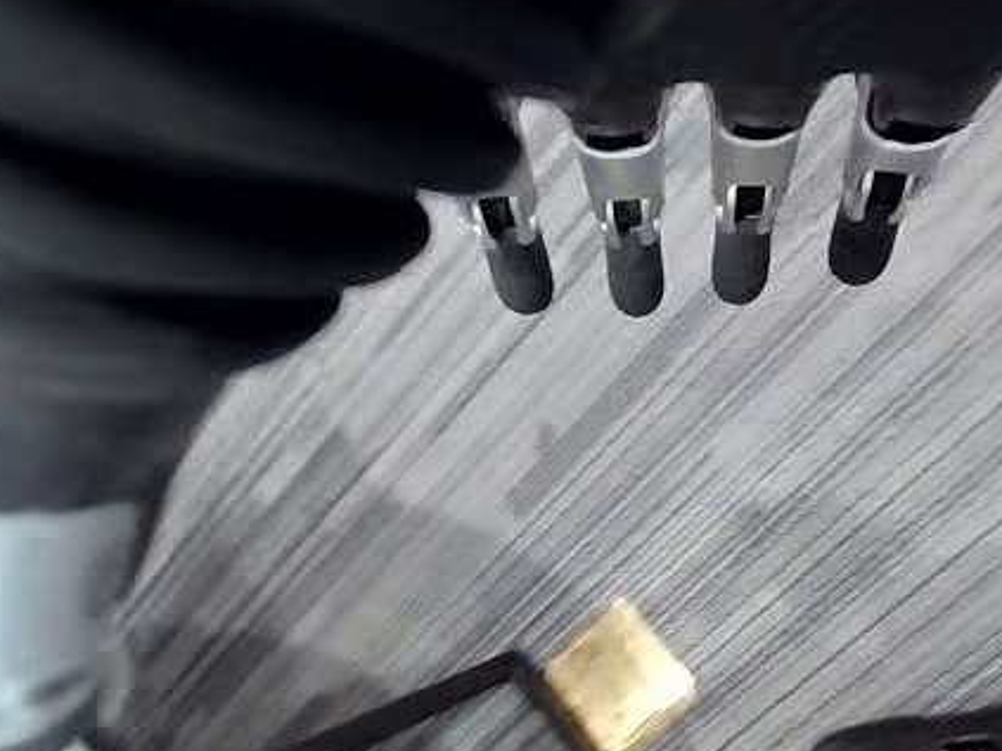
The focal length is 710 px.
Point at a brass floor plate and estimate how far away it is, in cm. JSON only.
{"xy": [614, 683], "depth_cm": 63.1}
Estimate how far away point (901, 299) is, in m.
0.579
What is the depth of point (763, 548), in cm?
59.4
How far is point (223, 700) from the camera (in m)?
0.800
